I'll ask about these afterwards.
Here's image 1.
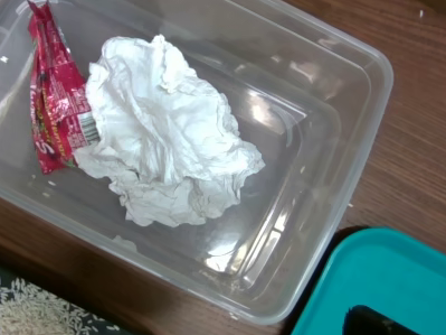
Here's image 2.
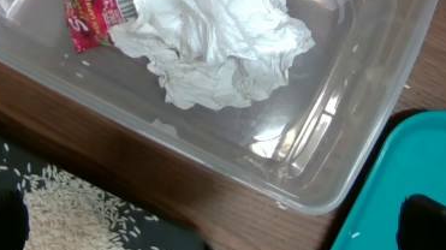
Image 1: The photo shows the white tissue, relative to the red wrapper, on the right.
